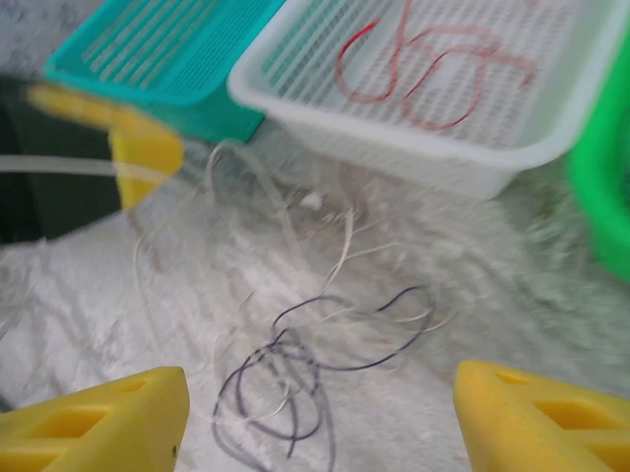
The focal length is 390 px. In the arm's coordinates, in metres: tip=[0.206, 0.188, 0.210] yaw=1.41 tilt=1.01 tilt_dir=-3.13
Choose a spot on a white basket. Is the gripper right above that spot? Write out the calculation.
White basket: pixel (519, 128)
Where the gripper would land: (400, 435)
Error right in the picture ≈ 0.136 m
Error up in the picture ≈ 0.237 m
Picture right, in the arm's axes = (cos(yaw), sin(yaw)) = (cos(1.41), sin(1.41)) = (0.160, 0.987)
Picture up, in the arm's axes = (-sin(yaw), cos(yaw)) = (-0.987, 0.160)
Move = error right × picture right + error up × picture up = 0.136 × (0.160, 0.987) + 0.237 × (-0.987, 0.160) = (-0.212, 0.172) m
Target = tip + move = (0.206, 0.188) + (-0.212, 0.172) = (-0.006, 0.360) m
Length of the move = √((-0.212)² + 0.172²) = 0.273 m
Lined up (within 0.02 m)? 0.273 ≥ 0.02, so no
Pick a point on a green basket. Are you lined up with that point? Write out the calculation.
Green basket: pixel (600, 157)
Where the gripper would land: (400, 435)
Error right in the picture ≈ 0.136 m
Error up in the picture ≈ 0.126 m
Picture right, in the arm's axes = (cos(yaw), sin(yaw)) = (cos(1.41), sin(1.41)) = (0.160, 0.987)
Picture up, in the arm's axes = (-sin(yaw), cos(yaw)) = (-0.987, 0.160)
Move = error right × picture right + error up × picture up = 0.136 × (0.160, 0.987) + 0.126 × (-0.987, 0.160) = (-0.103, 0.154) m
Target = tip + move = (0.206, 0.188) + (-0.103, 0.154) = (0.103, 0.342) m
Length of the move = √((-0.103)² + 0.154²) = 0.185 m
Lined up (within 0.02 m)? 0.185 ≥ 0.02, so no
